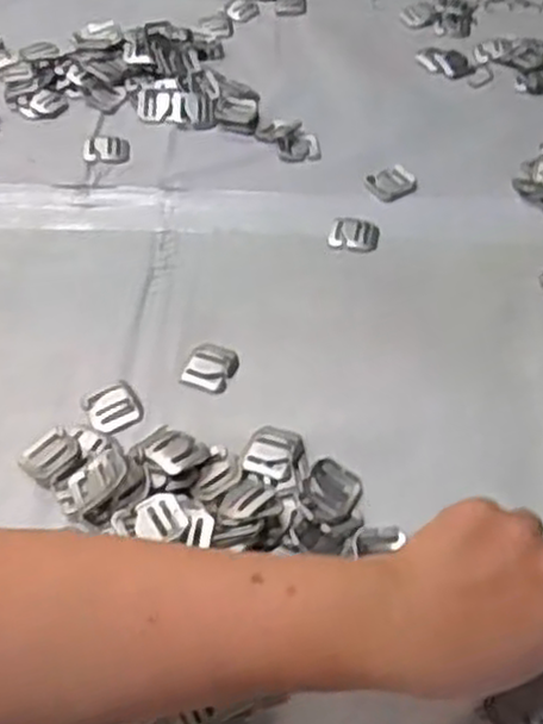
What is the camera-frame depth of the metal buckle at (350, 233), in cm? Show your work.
Opposite edges: (329, 231), (379, 238)
Real span across the view: about 3.7 cm
Span in the image = sqrt((379 - 329)^2 + (238 - 231)^2) = 50 px
Focal length: about 860 px
Distance = focal length * real span / span in the image = 860 * 3.7 / 50 = 63.6 cm
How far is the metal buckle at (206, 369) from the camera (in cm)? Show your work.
Opposite edges: (187, 359), (233, 376)
Real span across the view: about 3.1 cm
Span in the image = sqrt((233 - 187)^2 + (376 - 359)^2) = 49 px
Distance = focal length * real span / span in the image = 860 * 3.1 / 49 = 54.4 cm
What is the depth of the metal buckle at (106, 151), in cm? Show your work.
Opposite edges: (83, 149), (130, 150)
Real span across the view: about 3.8 cm
Span in the image = sqrt((130 - 83)^2 + (150 - 149)^2) = 47 px
Distance = focal length * real span / span in the image = 860 * 3.8 / 47 = 69.5 cm
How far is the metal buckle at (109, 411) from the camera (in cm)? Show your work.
Opposite edges: (88, 423), (139, 397)
Real span across the view: about 3.4 cm
Span in the image = sqrt((139 - 88)^2 + (423 - 397)^2) = 57 px
Distance = focal length * real span / span in the image = 860 * 3.4 / 57 = 51.3 cm
